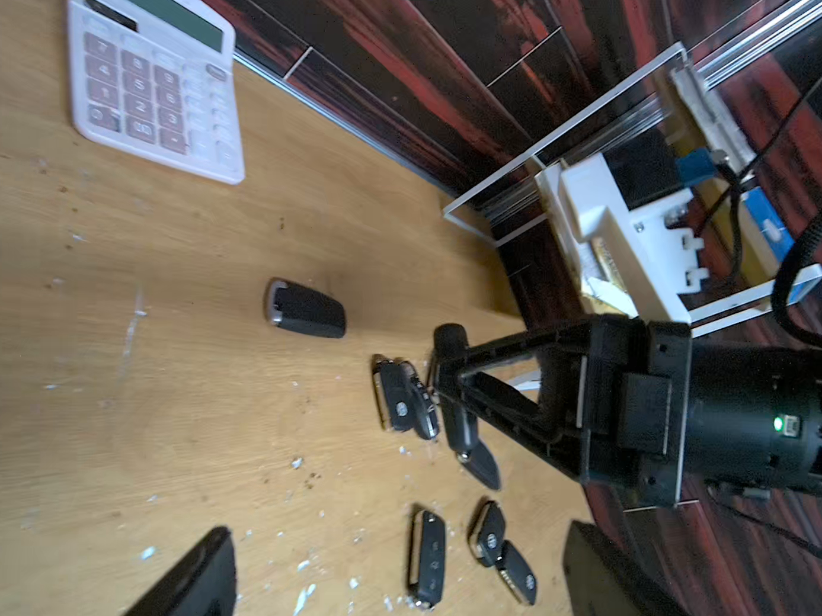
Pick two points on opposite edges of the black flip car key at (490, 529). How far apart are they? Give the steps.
Actual size ≈ 6.2 cm
Endpoints: (479, 562), (499, 506)
Apparent size = √((499 − 479)² + (562 − 506)²) = 59 px
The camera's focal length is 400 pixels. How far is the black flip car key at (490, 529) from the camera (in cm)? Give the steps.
Depth = focal length × actual size ÷ apparent size = 400 × 6.2 ÷ 59 = 42.0 cm
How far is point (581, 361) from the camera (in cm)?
16.2
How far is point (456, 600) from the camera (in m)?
0.365
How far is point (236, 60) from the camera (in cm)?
45.0
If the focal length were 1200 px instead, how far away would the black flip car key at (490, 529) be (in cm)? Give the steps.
Depth = focal length × actual size ÷ apparent size = 1200 × 6.2 ÷ 59 = 126.1 cm
